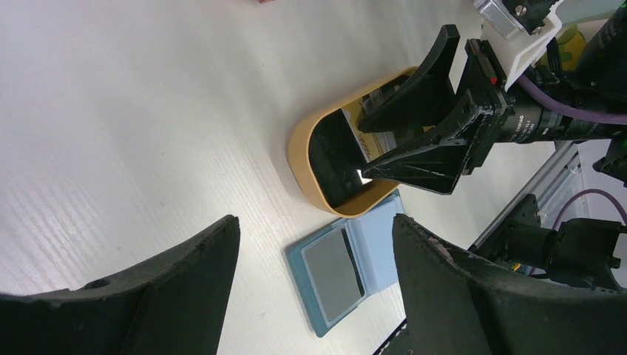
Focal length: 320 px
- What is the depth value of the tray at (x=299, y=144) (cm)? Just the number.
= 28.1
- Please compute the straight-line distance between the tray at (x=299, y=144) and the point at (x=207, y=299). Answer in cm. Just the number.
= 19.1
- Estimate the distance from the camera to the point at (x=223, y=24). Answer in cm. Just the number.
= 26.5
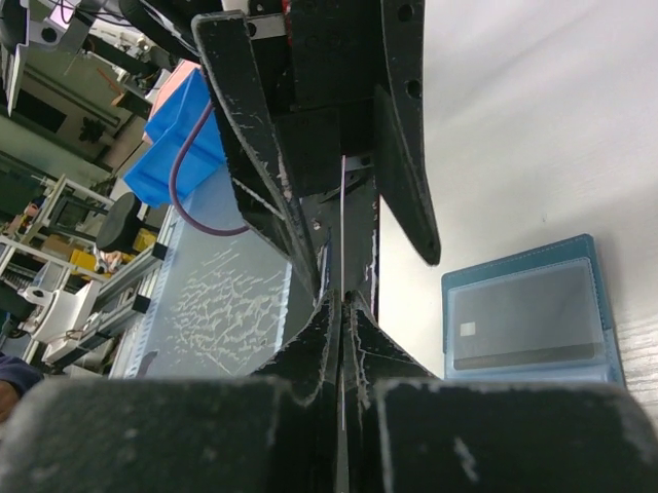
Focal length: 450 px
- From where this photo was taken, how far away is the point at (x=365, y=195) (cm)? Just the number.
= 45.0
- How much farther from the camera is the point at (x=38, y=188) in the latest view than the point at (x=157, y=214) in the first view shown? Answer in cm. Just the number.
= 450.0
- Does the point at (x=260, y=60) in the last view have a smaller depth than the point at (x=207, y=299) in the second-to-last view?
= no
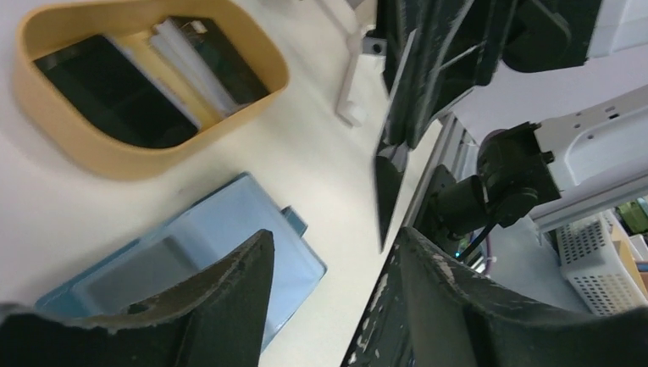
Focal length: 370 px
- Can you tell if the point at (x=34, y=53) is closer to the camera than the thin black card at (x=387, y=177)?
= no
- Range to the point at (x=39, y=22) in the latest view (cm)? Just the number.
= 20.1
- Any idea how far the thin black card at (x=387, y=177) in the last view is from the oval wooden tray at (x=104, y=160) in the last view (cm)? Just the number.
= 15.3
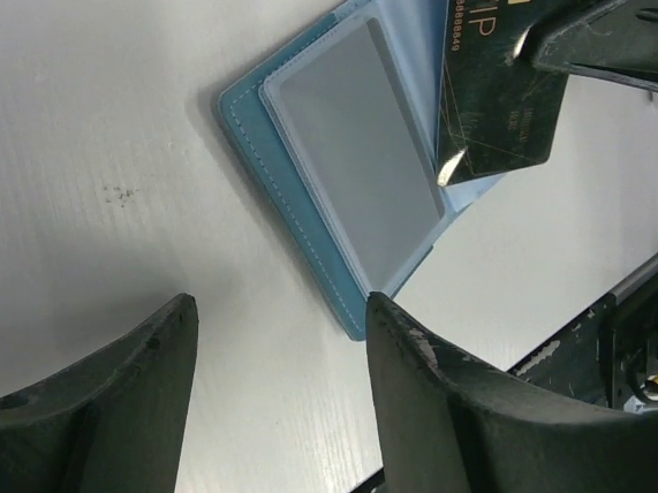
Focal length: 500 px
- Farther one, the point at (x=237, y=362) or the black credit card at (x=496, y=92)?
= black credit card at (x=496, y=92)
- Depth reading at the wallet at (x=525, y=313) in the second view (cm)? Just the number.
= 26.0
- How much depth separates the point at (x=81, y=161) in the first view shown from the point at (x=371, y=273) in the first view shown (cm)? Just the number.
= 13.7
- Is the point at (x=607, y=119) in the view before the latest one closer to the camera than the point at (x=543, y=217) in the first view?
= yes
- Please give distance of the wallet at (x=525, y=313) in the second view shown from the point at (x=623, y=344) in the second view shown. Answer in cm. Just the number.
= 5.3
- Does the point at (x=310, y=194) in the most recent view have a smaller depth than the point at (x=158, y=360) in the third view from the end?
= yes
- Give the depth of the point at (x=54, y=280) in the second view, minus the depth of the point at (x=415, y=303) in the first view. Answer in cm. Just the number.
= 328.9
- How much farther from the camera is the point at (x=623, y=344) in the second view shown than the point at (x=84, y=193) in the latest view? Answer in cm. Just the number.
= 9.6
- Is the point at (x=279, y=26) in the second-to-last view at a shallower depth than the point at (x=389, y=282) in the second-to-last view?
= no
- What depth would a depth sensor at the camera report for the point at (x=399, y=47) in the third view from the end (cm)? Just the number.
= 19.9
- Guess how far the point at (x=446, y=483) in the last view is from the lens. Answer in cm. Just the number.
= 7.7
